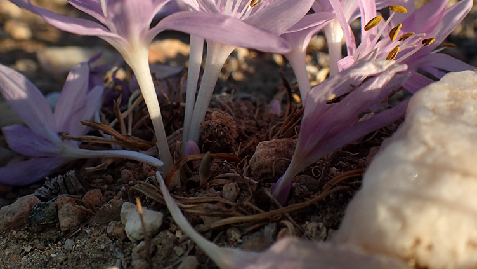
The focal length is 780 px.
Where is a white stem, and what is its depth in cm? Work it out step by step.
Position in the image: (150, 98)
Edge pixels: (136, 48), (169, 168)
Size in pixels = sqrt((169 - 136)**2 + (168 - 48)**2) = 124 px
Physical size ~ 2.6 cm
Distance from the camera = focal length * physical size / size in pixels = 780 * 2.6 / 124 = 16.4 cm
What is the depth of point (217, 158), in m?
0.176
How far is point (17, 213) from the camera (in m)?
0.177
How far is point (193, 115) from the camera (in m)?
0.176
